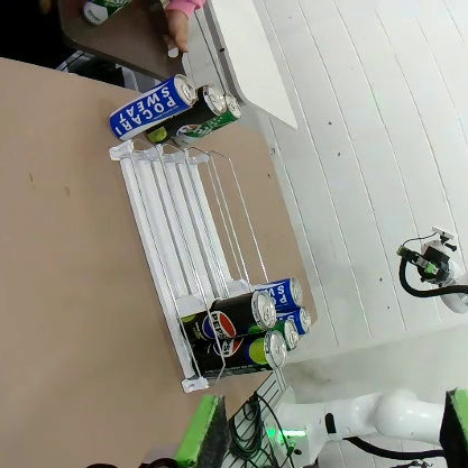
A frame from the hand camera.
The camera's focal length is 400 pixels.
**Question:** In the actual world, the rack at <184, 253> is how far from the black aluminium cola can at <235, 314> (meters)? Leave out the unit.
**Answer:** 0.17

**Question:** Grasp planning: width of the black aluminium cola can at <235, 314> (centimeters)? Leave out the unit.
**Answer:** 5

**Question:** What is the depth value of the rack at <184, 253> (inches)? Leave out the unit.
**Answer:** 26

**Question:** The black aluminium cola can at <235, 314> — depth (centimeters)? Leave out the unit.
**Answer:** 55

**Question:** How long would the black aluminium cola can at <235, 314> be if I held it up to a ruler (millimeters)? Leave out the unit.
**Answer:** 136

